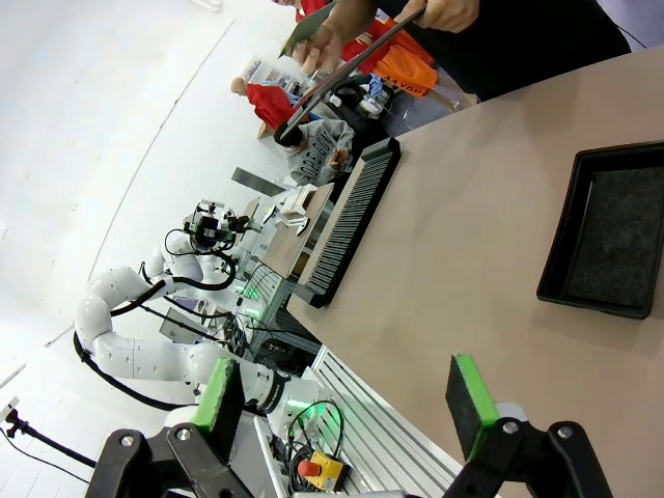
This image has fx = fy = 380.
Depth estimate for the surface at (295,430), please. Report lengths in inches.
38.7 in.
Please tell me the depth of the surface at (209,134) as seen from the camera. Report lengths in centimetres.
That's 491.2 cm.
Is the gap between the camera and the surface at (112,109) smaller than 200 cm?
no
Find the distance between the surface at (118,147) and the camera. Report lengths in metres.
About 4.462 m.
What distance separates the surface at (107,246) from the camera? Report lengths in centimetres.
Close to 455.8 cm.
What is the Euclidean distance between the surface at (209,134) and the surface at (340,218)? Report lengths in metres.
roughly 4.550 m
